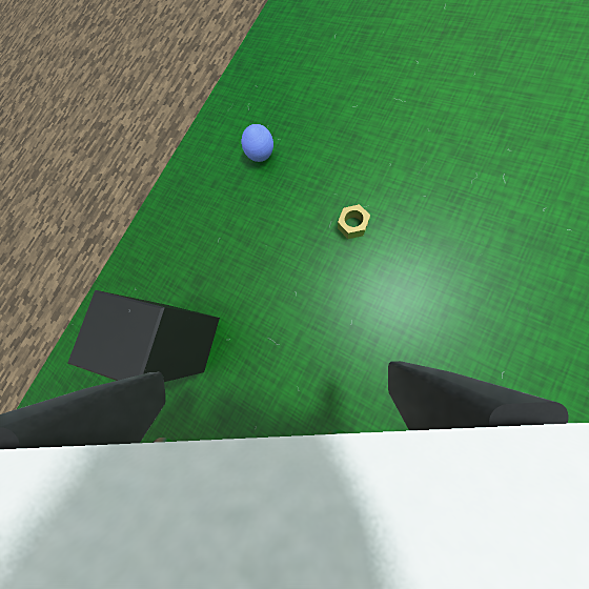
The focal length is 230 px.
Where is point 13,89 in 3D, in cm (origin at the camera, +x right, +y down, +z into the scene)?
(-182.0, -132.4, 149.2)

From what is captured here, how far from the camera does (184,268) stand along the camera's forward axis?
0.250 metres

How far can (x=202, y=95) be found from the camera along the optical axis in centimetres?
118.1

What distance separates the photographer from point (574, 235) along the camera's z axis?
18.9cm

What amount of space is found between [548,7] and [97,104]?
192.6 cm

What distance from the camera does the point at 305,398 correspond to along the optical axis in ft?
0.665

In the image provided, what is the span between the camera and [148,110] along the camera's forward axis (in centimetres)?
123.0

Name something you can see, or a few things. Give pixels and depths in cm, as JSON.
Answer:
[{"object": "ball", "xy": [257, 142], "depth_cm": 23.0}, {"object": "nut", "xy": [353, 214], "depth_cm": 22.0}, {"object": "block", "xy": [142, 339], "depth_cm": 15.4}]

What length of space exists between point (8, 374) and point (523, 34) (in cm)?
186.8

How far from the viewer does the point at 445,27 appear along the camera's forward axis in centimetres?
24.9

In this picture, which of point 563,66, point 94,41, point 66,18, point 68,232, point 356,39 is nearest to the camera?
point 563,66

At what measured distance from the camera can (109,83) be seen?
1.330 metres

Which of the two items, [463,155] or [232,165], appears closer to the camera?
[463,155]

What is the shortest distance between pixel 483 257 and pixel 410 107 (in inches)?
6.73

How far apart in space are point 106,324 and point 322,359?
0.547 ft

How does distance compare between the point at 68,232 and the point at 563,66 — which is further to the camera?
the point at 68,232

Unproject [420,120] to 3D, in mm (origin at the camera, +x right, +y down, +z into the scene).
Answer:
(127, -176, 234)

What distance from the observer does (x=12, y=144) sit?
4.544ft
